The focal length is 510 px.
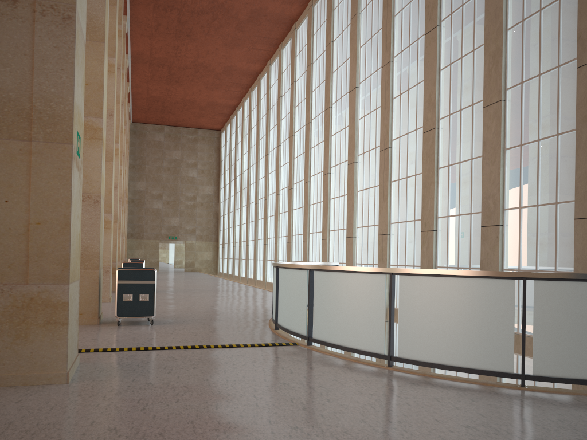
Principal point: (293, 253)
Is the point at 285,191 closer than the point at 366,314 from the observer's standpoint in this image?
No

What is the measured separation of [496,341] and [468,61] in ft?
36.4

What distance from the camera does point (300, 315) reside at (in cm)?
1136

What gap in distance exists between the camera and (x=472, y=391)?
293 inches

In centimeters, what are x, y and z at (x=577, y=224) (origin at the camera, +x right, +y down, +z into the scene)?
(652, -66, 1164)

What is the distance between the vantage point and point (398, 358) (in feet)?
29.0

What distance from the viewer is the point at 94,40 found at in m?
13.7

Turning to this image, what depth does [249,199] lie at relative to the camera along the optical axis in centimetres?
4570

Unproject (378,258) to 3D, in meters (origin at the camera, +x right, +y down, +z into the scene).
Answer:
(3.54, 0.23, 21.09)

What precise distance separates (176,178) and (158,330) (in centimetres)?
5021

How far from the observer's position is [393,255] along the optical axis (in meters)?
20.2

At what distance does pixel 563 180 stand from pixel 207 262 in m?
52.4

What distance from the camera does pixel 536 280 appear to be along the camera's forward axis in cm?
768

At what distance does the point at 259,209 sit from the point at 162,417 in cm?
3679

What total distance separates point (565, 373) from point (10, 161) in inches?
341

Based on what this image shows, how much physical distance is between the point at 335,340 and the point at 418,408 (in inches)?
145

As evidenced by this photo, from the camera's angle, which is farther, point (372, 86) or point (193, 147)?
point (193, 147)

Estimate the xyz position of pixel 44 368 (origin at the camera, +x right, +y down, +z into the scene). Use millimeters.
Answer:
(-3617, 1669, 7367)

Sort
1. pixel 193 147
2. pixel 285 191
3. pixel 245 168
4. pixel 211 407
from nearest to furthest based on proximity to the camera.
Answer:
1. pixel 211 407
2. pixel 285 191
3. pixel 245 168
4. pixel 193 147

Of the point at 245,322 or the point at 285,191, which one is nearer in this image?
the point at 245,322

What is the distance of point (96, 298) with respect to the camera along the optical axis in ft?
45.1

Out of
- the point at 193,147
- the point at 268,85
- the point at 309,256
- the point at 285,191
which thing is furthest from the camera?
the point at 193,147

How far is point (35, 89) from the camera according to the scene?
24.1 ft
